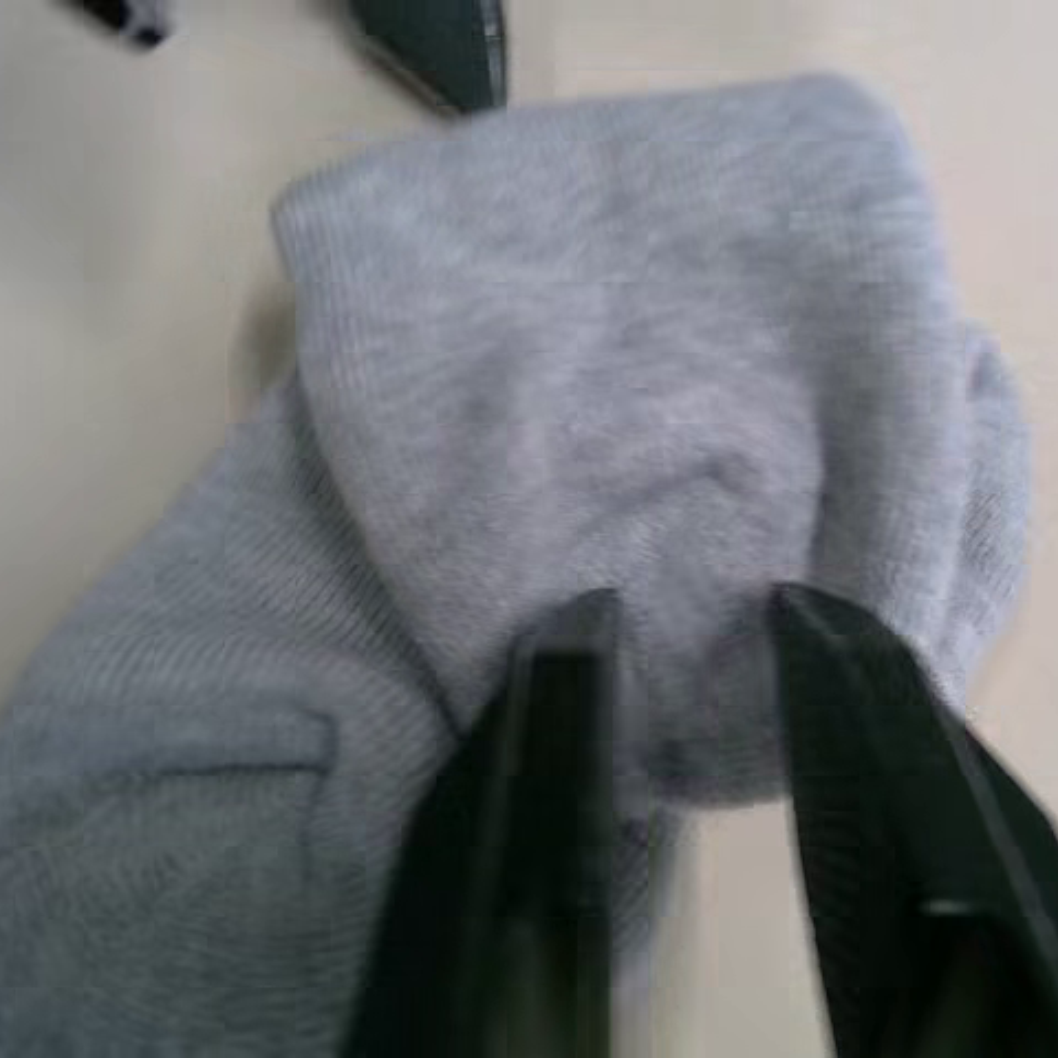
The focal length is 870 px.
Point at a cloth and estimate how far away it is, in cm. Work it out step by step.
Position in the image: (640, 347)
Edge pixels: (14, 699), (1014, 405)
Apparent size = √((1014 - 14)² + (699 - 405)²) = 1042 px
Actual size ≈ 12.7 cm
Distance = focal length · actual size / apparent size = 870 · 12.7 / 1042 = 10.6 cm
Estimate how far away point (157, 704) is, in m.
0.088
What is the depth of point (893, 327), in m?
0.111
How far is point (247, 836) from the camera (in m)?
0.087
